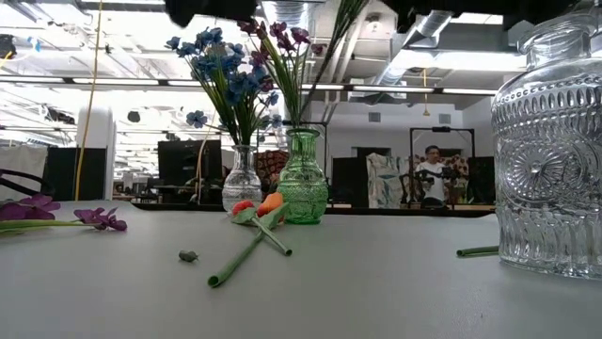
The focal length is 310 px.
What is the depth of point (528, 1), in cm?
38.0
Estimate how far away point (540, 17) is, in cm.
40.7
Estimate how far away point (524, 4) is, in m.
0.380
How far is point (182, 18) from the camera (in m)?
0.364
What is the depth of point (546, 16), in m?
0.403
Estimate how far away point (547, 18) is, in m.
0.406
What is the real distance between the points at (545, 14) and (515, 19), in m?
0.050
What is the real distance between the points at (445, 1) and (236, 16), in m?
0.268
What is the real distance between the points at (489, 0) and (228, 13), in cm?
32.5
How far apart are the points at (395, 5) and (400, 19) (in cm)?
7.7
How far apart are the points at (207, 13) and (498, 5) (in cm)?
36.1
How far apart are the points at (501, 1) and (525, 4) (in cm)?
2.7
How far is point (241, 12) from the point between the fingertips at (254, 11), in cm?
1.9
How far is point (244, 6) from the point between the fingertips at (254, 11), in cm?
1.9
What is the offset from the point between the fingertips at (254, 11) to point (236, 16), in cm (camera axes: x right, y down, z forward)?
-2.1, 0.1, 0.8
